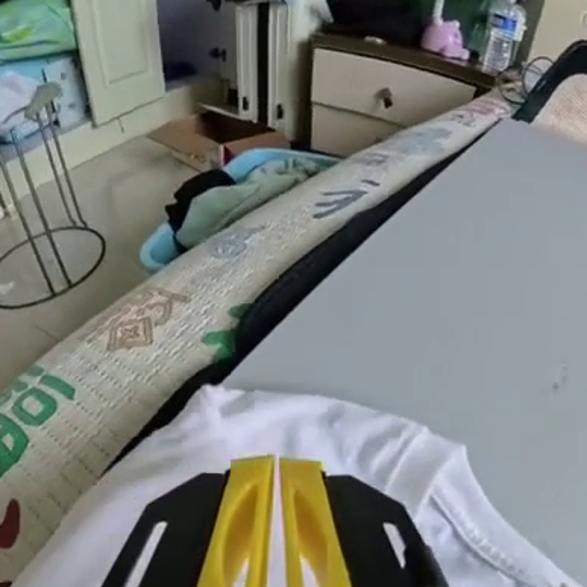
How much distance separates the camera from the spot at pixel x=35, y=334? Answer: The depth of the spot at pixel x=35, y=334 is 1.105 m.
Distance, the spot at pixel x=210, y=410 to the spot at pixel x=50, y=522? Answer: Measured point to point, the spot at pixel x=210, y=410 and the spot at pixel x=50, y=522 are 0.122 m apart.
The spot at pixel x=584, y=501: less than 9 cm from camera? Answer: No.
